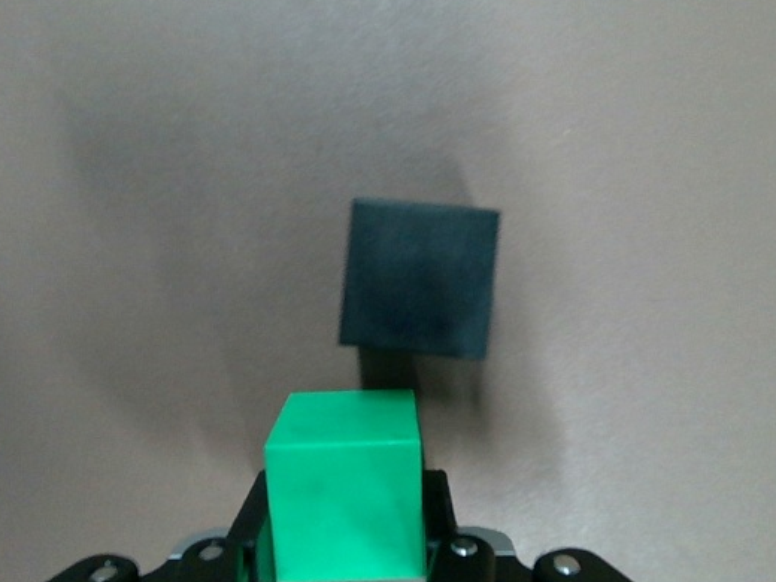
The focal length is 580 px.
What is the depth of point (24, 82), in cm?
17.4
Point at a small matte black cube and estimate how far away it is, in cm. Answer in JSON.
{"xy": [421, 258], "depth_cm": 13.1}
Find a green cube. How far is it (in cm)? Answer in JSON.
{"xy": [345, 451], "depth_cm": 12.3}
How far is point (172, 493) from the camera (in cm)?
16.9
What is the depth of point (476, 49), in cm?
16.4
